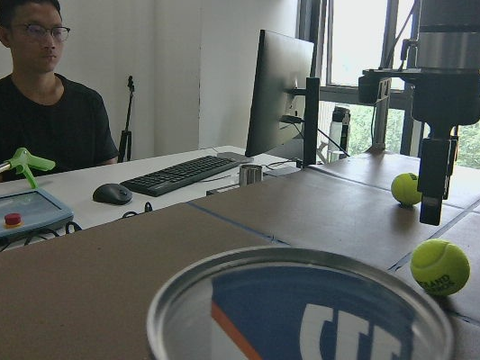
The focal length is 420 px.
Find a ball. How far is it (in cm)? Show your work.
Position in the image: (439, 265)
Edges: (421, 285), (459, 247)
Size in the image = √((459 - 421)² + (285 - 247)²) = 54 px
Physical size ≈ 6.5 cm
Distance = focal length · physical size / size in the image = 420 · 6.5 / 54 = 50.6 cm
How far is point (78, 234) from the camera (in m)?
0.641
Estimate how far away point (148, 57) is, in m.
2.568
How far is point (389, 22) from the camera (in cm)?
127.2
